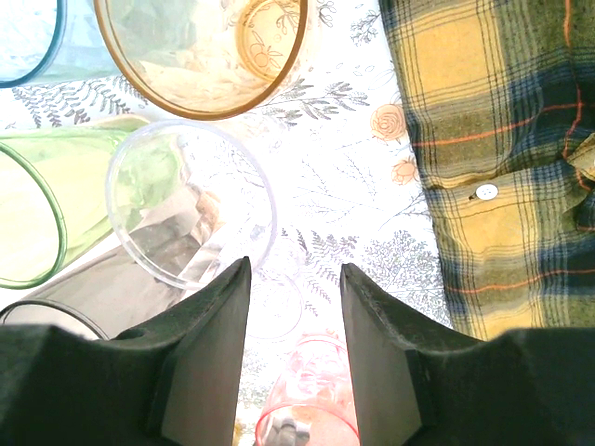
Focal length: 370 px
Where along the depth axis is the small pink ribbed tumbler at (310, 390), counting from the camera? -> 27.7 centimetres
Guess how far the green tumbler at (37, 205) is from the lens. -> 17.6 centimetres
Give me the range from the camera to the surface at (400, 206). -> 28.8 centimetres
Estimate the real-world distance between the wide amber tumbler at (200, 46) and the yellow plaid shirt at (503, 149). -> 22.2 centimetres
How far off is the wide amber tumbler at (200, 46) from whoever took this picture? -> 26.9 centimetres
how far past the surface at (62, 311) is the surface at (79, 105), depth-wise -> 10.9 centimetres
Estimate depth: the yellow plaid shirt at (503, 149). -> 22.4 centimetres
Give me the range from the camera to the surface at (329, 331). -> 34.4 centimetres
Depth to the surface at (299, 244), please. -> 31.6 centimetres
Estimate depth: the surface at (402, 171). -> 27.8 centimetres
